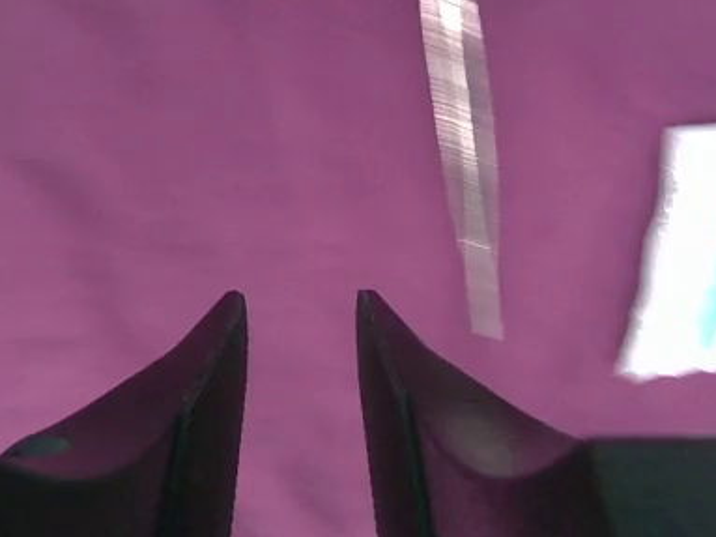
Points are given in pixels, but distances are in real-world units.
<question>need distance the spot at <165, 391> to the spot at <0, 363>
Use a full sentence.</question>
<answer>distance from the spot at <165, 391> to the spot at <0, 363> is roughly 17.0 centimetres</answer>
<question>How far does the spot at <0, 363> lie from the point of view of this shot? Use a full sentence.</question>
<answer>The distance between the camera and the spot at <0, 363> comes out to 23.1 centimetres.</answer>
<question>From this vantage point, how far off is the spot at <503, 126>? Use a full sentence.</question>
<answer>The spot at <503, 126> is at a depth of 21.6 centimetres.</answer>
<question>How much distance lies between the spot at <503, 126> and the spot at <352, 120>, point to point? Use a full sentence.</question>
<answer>Between the spot at <503, 126> and the spot at <352, 120>, the distance is 4.6 centimetres.</answer>
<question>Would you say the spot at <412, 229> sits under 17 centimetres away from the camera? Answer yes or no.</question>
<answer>No.</answer>
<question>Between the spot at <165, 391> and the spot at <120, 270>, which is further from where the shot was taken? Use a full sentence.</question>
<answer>Of the spot at <120, 270> and the spot at <165, 391>, the camera is farther from the spot at <120, 270>.</answer>
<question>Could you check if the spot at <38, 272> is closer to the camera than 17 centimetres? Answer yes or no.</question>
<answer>No.</answer>
